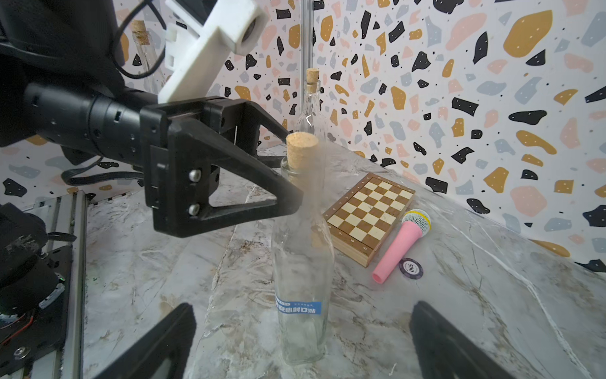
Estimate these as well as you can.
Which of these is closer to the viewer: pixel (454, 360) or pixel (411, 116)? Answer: pixel (454, 360)
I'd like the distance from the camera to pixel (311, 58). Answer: approx. 80.5 cm
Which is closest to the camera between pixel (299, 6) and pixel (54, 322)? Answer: pixel (54, 322)
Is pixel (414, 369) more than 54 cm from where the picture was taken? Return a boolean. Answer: false
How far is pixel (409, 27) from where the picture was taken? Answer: approx. 53.5 cm
